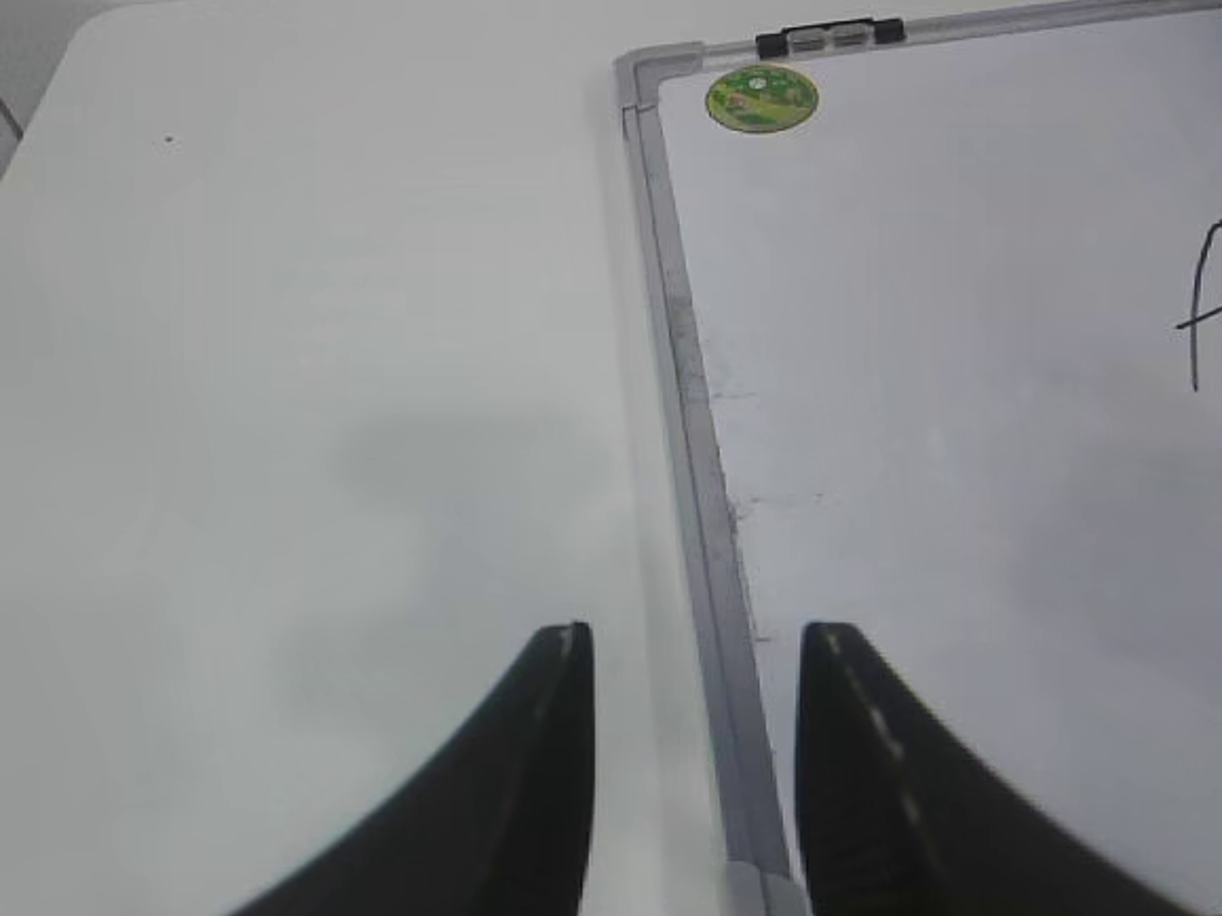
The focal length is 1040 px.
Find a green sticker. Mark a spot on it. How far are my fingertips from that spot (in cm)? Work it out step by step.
Where the fingertips would meet: pixel (700, 731), depth ≈ 12.0 cm
Green sticker: pixel (756, 100), depth ≈ 51.3 cm
Ahead = object depth - fingertip depth = 51.3 - 12.0 = 39.3 cm
Right of the fingertips ≈ 3.7 cm
Down from the fingertips ≈ -19.6 cm
Straight-line distance = sqrt(ahead^2 + right^2 + down^2) = sqrt(39.3^2 + 3.7^2 + (-19.6)^2) = 44.1 cm
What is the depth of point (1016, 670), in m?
0.323
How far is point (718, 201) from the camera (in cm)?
46.8
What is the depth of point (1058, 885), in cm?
6.9
